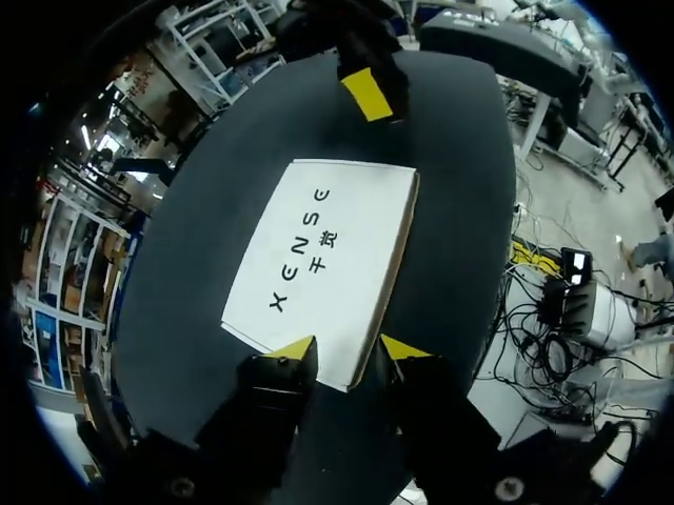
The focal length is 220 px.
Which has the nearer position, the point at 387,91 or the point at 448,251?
the point at 387,91

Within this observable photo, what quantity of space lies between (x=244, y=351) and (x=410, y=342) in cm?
18.4

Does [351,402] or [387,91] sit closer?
[387,91]

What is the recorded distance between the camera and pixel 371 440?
0.161 m

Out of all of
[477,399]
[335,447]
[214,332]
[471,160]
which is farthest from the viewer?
[477,399]

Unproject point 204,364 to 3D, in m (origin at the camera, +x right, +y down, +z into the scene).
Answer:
(-0.194, 0.143, 0.234)

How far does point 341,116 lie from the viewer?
311 millimetres

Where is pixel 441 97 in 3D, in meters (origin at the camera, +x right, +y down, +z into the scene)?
(0.161, -0.277, 0.276)

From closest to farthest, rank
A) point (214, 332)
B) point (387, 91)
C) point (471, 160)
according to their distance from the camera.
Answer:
point (387, 91), point (471, 160), point (214, 332)

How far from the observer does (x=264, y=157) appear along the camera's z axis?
326mm

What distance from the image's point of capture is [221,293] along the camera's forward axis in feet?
0.855

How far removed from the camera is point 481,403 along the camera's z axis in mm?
613

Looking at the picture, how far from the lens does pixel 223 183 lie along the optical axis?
0.339m

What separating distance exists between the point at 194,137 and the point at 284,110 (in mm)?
985

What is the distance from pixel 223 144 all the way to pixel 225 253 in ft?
0.983

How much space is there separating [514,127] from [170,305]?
1987mm

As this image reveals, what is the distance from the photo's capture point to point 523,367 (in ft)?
1.943

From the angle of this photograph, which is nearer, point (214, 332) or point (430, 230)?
point (430, 230)

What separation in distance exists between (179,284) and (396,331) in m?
0.342

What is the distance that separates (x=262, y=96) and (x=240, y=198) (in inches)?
14.67

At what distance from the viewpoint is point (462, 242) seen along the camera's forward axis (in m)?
0.199

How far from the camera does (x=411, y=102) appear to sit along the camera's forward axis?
28.6 cm

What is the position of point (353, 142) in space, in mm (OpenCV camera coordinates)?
(9, -166, 282)
